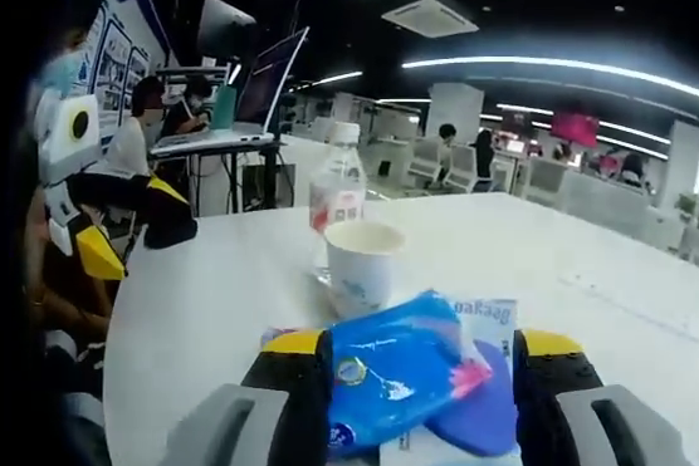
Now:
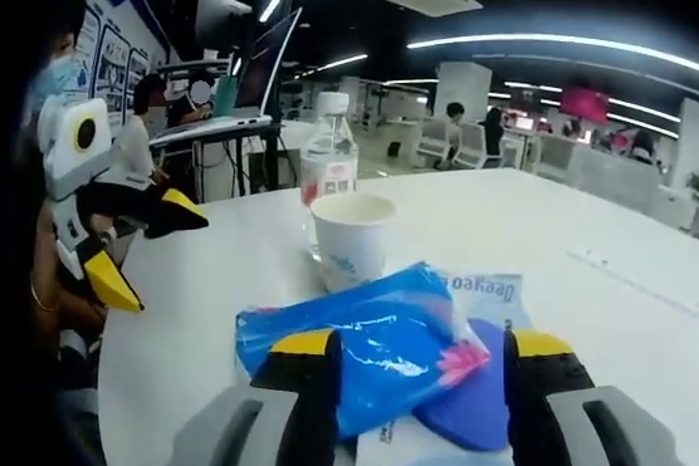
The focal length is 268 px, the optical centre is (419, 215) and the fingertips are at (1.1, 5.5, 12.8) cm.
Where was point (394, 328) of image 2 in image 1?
[407, 349]
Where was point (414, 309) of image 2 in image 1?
[425, 333]
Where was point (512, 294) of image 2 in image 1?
[508, 318]
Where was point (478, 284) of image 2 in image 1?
[477, 308]
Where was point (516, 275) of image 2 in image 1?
[511, 300]
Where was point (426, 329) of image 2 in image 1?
[437, 350]
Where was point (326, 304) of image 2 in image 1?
[342, 329]
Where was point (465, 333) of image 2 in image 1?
[471, 352]
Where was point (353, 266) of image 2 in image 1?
[364, 292]
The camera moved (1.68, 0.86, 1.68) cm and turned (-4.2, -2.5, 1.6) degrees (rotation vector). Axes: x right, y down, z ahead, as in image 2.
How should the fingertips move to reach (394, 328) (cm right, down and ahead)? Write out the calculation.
In image 1: (407, 349)
Lens distortion: too large to triangulate
Depth by eye ≈ 13.6 cm
Right of the camera ≈ -1.4 cm
Down from the camera ≈ 6.1 cm
Offset = (right, down, depth) − fingertips = (-1.4, 6.1, 13.6) − (1.1, 5.5, 12.8) = (-2.5, 0.6, 0.8) cm
Between the fingers? maybe
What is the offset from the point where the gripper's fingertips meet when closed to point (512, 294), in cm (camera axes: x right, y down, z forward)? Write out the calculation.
In image 1: (508, 318)
Lens distortion: small
With the camera's turn undone = (508, 318) rotated by (4.2, 2.5, -1.6) degrees = (521, 295)
Disparity in x = 521 − 512 = 9 px, too small to triangulate
Depth by eye ≈ 22.9 cm
Right of the camera ≈ 8.5 cm
Down from the camera ≈ 7.3 cm
Offset = (right, down, depth) − fingertips = (8.5, 7.3, 22.9) − (1.1, 5.5, 12.8) = (7.4, 1.8, 10.1) cm
Between the fingers? no
